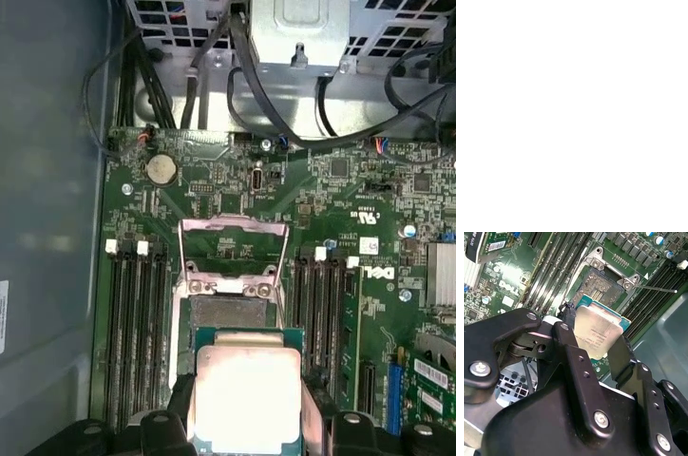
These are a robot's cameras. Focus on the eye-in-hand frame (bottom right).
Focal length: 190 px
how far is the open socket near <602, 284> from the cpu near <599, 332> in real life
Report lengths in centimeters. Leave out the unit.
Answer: 10.1
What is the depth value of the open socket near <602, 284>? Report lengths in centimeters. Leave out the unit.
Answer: 22.9
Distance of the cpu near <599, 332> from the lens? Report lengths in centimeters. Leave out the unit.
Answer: 15.3
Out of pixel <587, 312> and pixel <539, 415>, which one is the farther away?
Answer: pixel <587, 312>
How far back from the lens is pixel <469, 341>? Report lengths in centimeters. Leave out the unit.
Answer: 7.2
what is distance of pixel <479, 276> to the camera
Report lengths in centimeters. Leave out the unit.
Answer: 22.8
